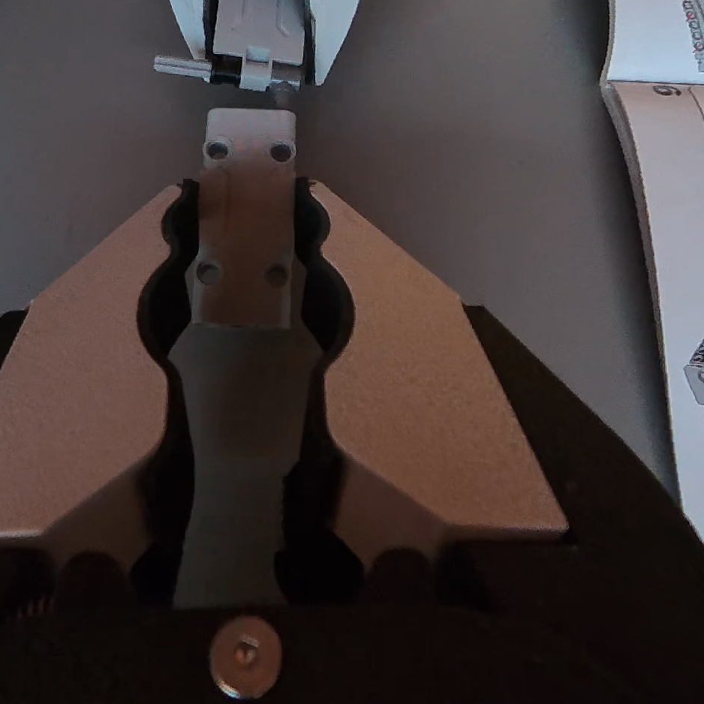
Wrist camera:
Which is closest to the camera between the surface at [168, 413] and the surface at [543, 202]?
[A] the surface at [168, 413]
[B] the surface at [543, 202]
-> A
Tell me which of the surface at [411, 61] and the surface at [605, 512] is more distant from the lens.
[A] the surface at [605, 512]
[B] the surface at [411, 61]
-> B
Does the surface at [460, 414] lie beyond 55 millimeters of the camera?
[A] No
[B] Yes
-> B
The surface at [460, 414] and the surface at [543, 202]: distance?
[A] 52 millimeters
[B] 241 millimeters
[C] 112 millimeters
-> C
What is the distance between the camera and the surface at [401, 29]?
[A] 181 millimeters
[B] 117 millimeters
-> A
